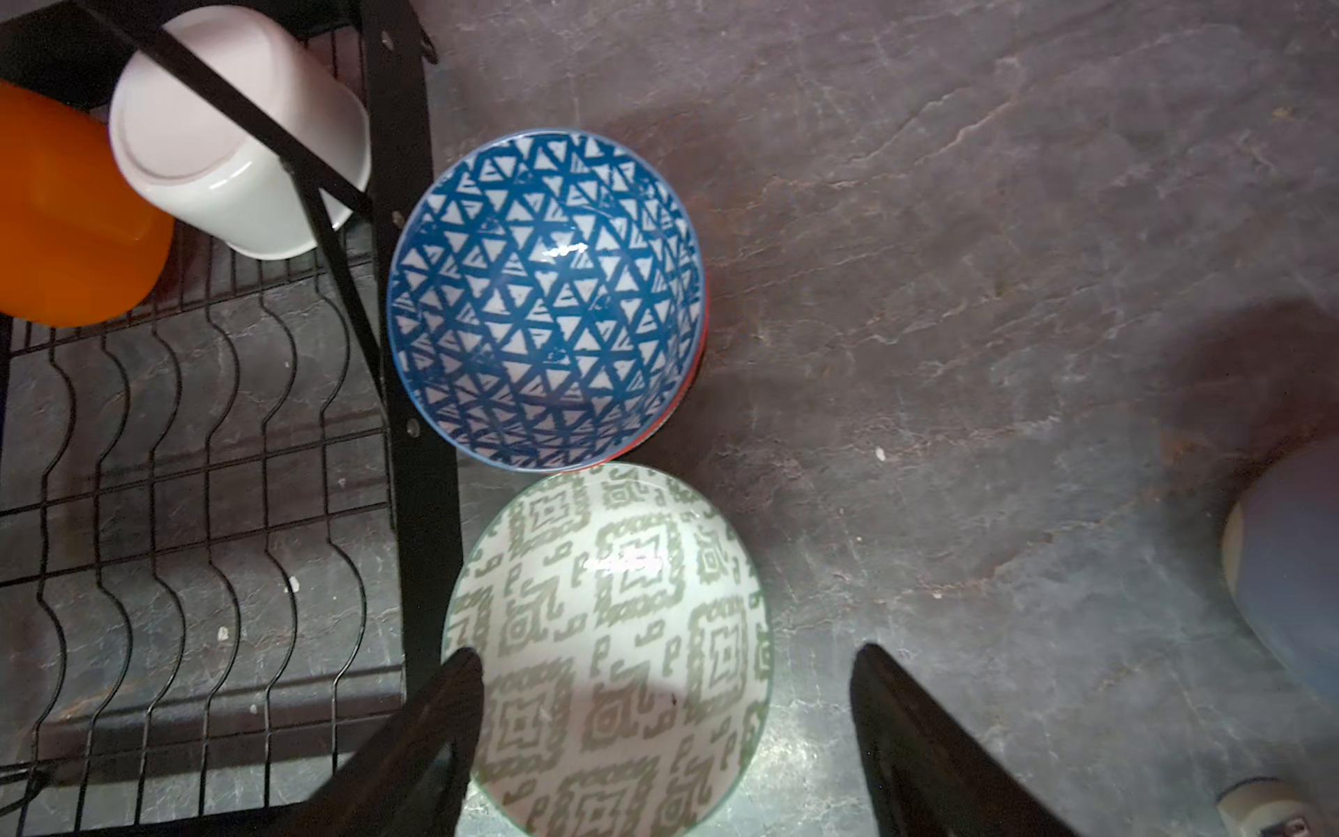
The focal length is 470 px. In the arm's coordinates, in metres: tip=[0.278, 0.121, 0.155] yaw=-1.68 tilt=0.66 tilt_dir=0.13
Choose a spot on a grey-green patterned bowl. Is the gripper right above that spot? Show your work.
Grey-green patterned bowl: pixel (616, 637)
Spot straight below the gripper: (702, 580)
Gap right in the image ≈ -0.039 m
Gap up in the image ≈ -0.024 m
Image right, in the arm's axes = (cos(yaw), sin(yaw)) = (cos(-1.68), sin(-1.68)) = (-0.109, -0.994)
Image up, in the arm's axes = (-sin(yaw), cos(yaw)) = (0.994, -0.109)
Move = gap right · image right + gap up · image up = -0.039 · (-0.109, -0.994) + (-0.024) · (0.994, -0.109) = (-0.020, 0.041) m
Goal = tip + move = (0.278, 0.121) + (-0.020, 0.041) = (0.258, 0.162) m
Distance to move = √((-0.020)² + 0.041²) = 0.046 m
Lined up (within 0.02 m)? 0.046 ≥ 0.02, so no
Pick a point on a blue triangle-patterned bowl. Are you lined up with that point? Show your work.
Blue triangle-patterned bowl: pixel (542, 304)
Spot straight below the gripper: (702, 580)
Gap right in the image ≈ -0.069 m
Gap up in the image ≈ 0.114 m
Image right, in the arm's axes = (cos(yaw), sin(yaw)) = (cos(-1.68), sin(-1.68)) = (-0.109, -0.994)
Image up, in the arm's axes = (-sin(yaw), cos(yaw)) = (0.994, -0.109)
Move = gap right · image right + gap up · image up = -0.069 · (-0.109, -0.994) + 0.114 · (0.994, -0.109) = (0.121, 0.056) m
Goal = tip + move = (0.278, 0.121) + (0.121, 0.056) = (0.399, 0.177) m
Distance to move = √(0.121² + 0.056²) = 0.133 m
Lined up (within 0.02 m)? 0.133 ≥ 0.02, so no
